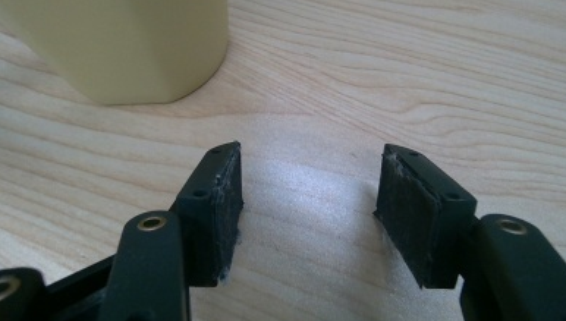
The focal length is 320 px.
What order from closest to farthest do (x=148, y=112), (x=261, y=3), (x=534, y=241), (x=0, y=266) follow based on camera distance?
(x=534, y=241)
(x=0, y=266)
(x=148, y=112)
(x=261, y=3)

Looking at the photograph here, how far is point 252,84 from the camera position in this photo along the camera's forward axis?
0.441 feet

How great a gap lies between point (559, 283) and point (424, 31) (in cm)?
12.9

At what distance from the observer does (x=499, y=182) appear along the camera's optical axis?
114mm

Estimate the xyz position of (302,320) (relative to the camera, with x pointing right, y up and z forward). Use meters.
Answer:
(0.006, -0.047, 0.094)

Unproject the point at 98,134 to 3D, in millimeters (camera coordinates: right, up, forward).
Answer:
(-71, 10, 123)

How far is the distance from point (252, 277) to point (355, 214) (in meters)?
0.040

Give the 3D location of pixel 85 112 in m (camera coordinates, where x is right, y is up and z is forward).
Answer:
(-0.080, 0.020, 0.128)

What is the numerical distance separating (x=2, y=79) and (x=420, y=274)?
17.5cm

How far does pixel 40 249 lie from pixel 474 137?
0.520ft

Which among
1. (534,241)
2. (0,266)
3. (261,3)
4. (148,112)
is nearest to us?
(534,241)

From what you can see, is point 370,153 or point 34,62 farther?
point 34,62

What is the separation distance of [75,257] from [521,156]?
16.1 centimetres

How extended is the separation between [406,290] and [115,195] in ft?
0.334

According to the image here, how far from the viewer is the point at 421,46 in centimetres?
14.5

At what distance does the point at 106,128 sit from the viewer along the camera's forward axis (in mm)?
124

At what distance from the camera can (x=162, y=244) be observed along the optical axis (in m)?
0.061

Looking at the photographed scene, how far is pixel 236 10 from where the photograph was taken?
15.6cm

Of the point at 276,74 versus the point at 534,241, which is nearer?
the point at 534,241

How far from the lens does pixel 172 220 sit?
0.067 m

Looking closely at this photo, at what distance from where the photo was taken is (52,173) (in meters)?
0.116

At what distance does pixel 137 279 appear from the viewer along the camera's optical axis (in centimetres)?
5.3

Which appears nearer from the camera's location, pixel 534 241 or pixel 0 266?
pixel 534 241
